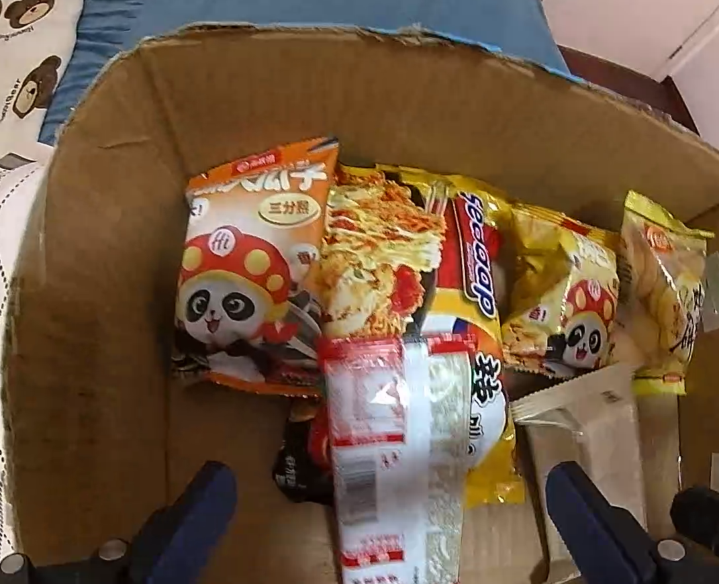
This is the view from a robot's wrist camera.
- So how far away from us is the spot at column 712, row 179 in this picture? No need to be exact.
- The depth is 6 in.
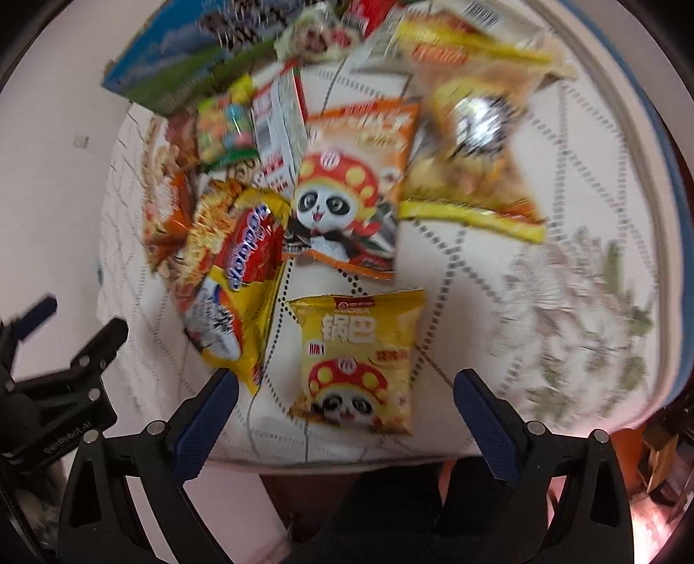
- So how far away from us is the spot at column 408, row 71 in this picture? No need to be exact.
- The depth is 6 in.
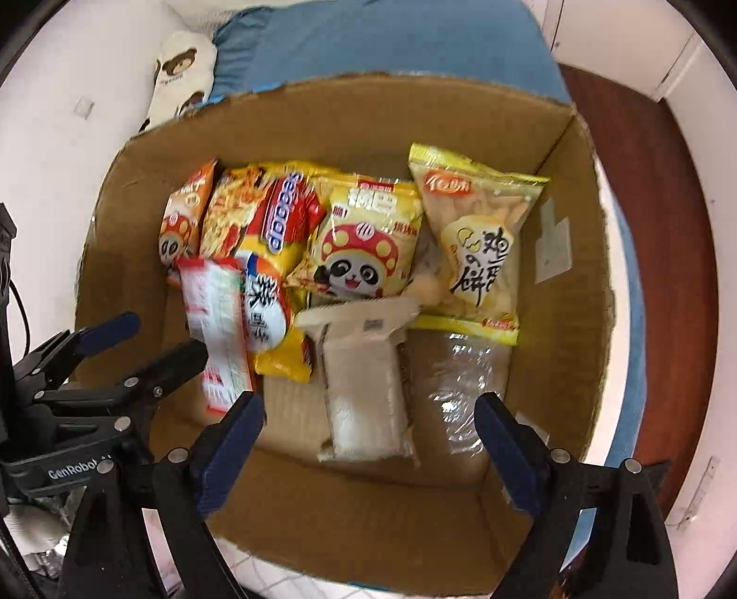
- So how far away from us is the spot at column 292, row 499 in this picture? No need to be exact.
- The depth is 6 in.
